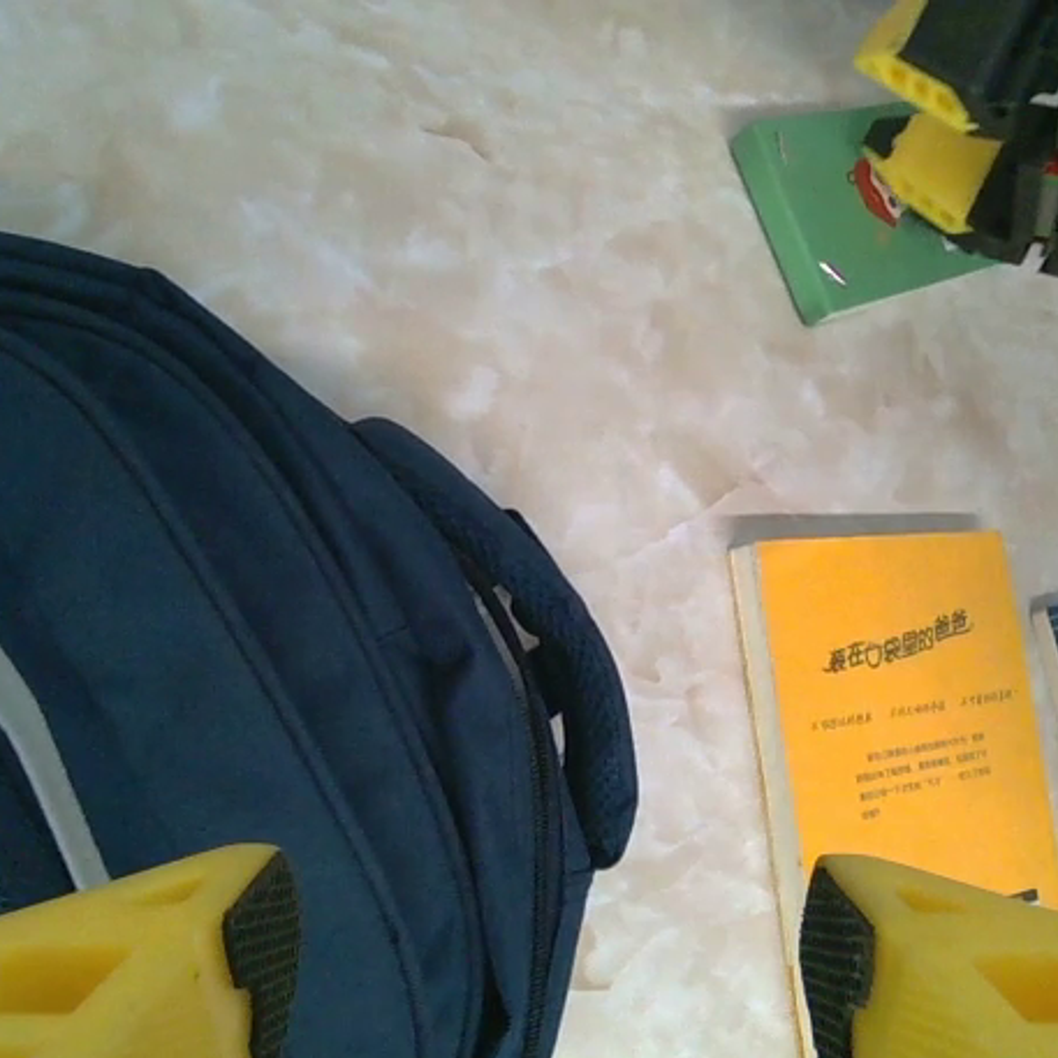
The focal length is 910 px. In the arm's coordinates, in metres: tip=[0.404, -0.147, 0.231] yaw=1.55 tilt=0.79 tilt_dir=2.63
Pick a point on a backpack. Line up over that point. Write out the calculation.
Backpack: at (165, 649)
Going straight down, the gripper lands at: (299, 823)
Offset right in the image: about -0.033 m
Offset up in the image: about 0.040 m
Image right, in the arm's axes = (cos(yaw), sin(yaw)) = (cos(1.55), sin(1.55)) = (0.021, 1.000)
Image up, in the arm's axes = (-sin(yaw), cos(yaw)) = (-1.000, 0.021)
Move = offset right * image right + offset up * image up = -0.033 * (0.021, 1.000) + 0.040 * (-1.000, 0.021) = (-0.041, -0.032) m
New position = tip + move = (0.404, -0.147) + (-0.041, -0.032) = (0.363, -0.179) m
Distance to move = sqrt((-0.041)^2 + (-0.032)^2) = 0.052 m
Lined up already (within 0.02 m)? 0.052 >= 0.02, so no
